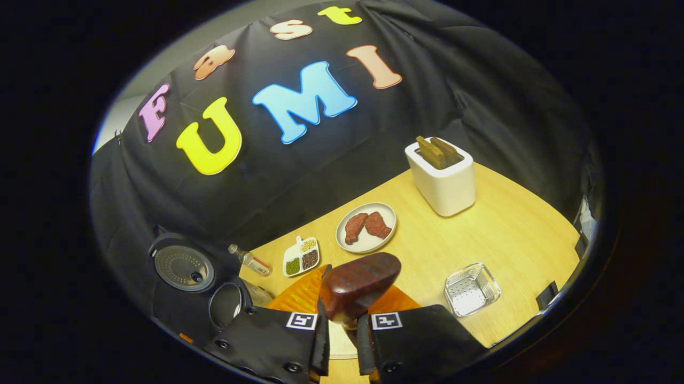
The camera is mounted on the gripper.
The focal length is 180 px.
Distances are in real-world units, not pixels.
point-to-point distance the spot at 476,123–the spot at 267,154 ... 40.5 inches
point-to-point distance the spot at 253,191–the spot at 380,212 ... 21.5 inches
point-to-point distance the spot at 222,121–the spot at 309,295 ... 30.5 inches
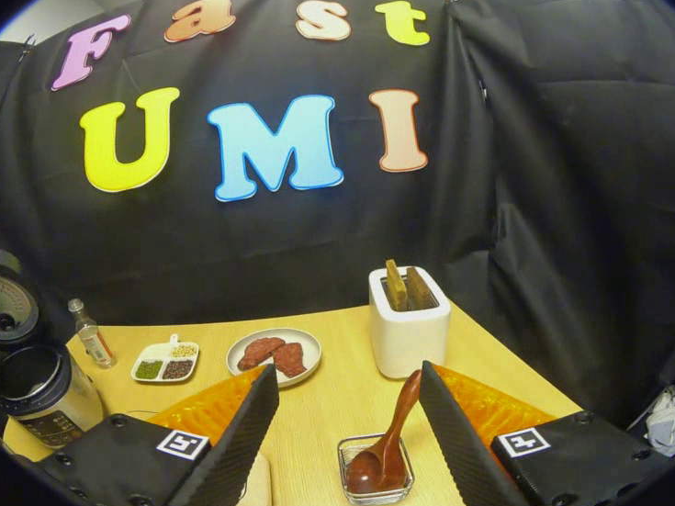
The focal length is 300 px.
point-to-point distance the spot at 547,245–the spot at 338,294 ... 27.9 inches
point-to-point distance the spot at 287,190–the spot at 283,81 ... 15.1 inches
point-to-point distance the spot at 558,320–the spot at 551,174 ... 20.4 inches
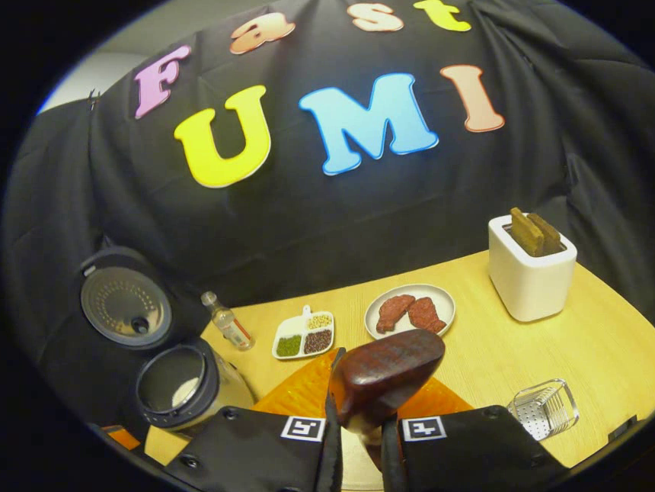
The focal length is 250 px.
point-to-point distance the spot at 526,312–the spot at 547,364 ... 5.1 inches
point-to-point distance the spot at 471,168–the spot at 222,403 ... 36.9 inches
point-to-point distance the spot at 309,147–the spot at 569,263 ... 28.1 inches
